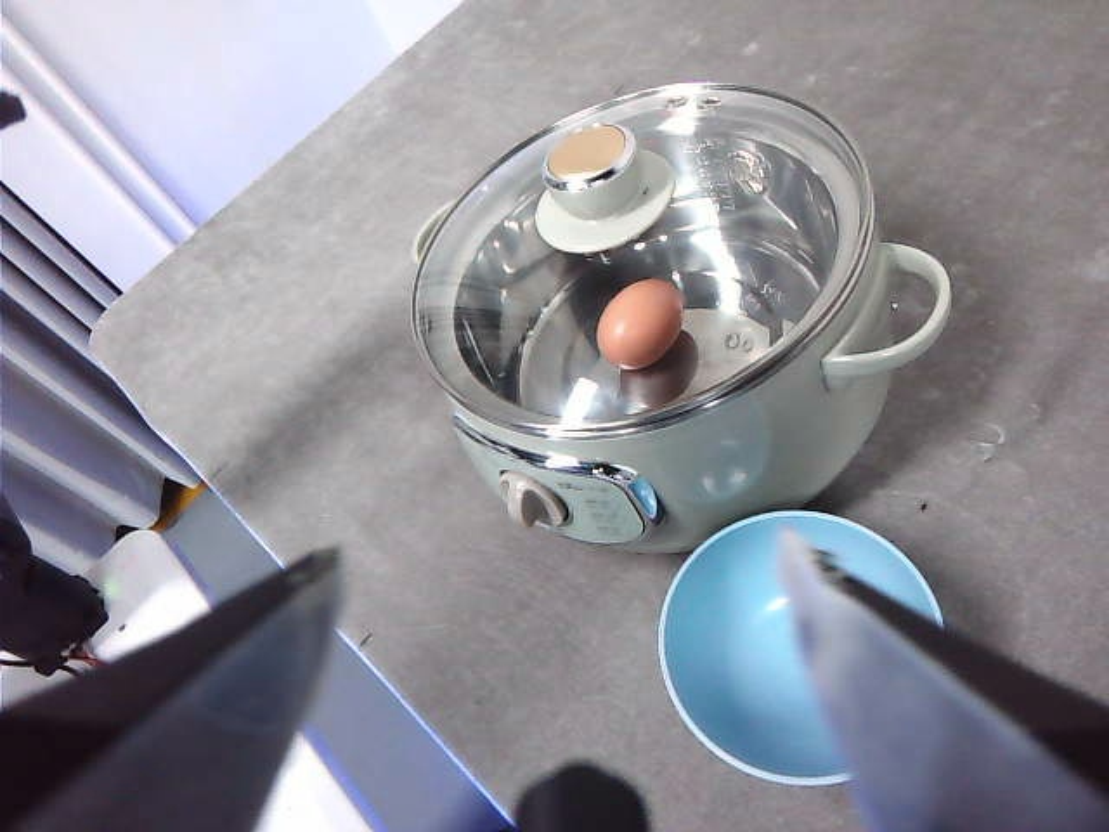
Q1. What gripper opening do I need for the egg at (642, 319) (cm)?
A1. 4.6 centimetres

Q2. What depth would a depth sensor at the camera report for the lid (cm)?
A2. 44.9 centimetres

